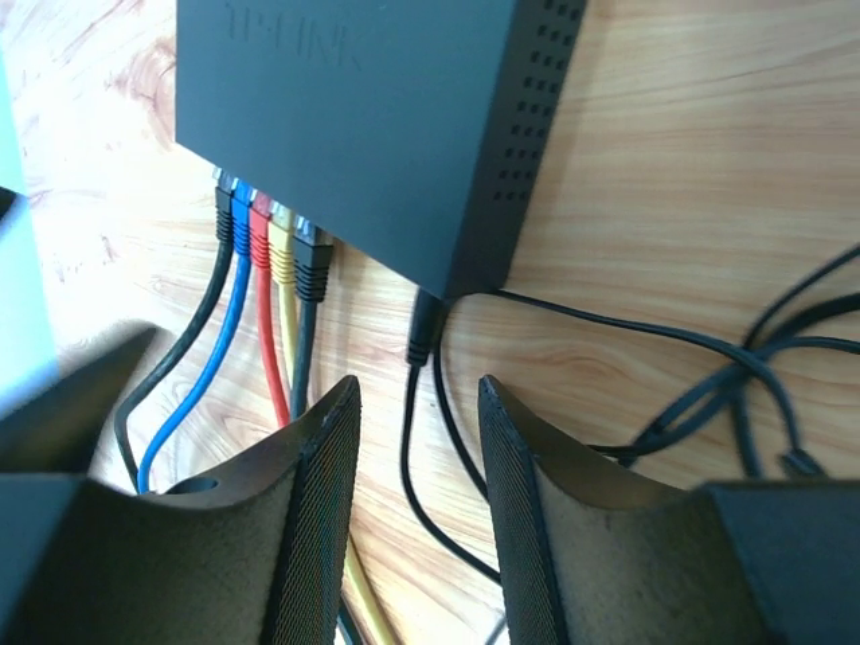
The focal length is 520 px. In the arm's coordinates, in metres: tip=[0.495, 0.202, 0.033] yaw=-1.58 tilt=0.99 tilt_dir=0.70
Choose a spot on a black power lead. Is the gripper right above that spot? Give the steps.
Black power lead: pixel (421, 329)
Spot straight below the gripper: (454, 380)
Error right in the picture ~ 0.001 m
Error up in the picture ~ 0.018 m
Picture right, in the arm's axes = (cos(yaw), sin(yaw)) = (cos(-1.58), sin(-1.58)) = (-0.009, -1.000)
Picture up, in the arm's axes = (-sin(yaw), cos(yaw)) = (1.000, -0.009)
Move = error right * picture right + error up * picture up = 0.001 * (-0.009, -1.000) + 0.018 * (1.000, -0.009) = (0.018, -0.001) m
Target = tip + move = (0.495, 0.202) + (0.018, -0.001) = (0.513, 0.201) m
Length of the move = sqrt(0.018**2 + (-0.001)**2) = 0.018 m
Lined up (within 0.02 m)? 0.018 < 0.02, so yes
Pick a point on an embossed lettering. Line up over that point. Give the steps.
Embossed lettering: pixel (294, 40)
Spot straight below the gripper: (454, 380)
Error right in the picture ~ -0.035 m
Error up in the picture ~ 0.099 m
Picture right, in the arm's axes = (cos(yaw), sin(yaw)) = (cos(-1.58), sin(-1.58)) = (-0.009, -1.000)
Picture up, in the arm's axes = (-sin(yaw), cos(yaw)) = (1.000, -0.009)
Move = error right * picture right + error up * picture up = -0.035 * (-0.009, -1.000) + 0.099 * (1.000, -0.009) = (0.099, 0.034) m
Target = tip + move = (0.495, 0.202) + (0.099, 0.034) = (0.594, 0.236) m
Length of the move = sqrt(0.099**2 + 0.034**2) = 0.105 m
Lined up to begin with (within 0.02 m)? 0.105 >= 0.02, so no
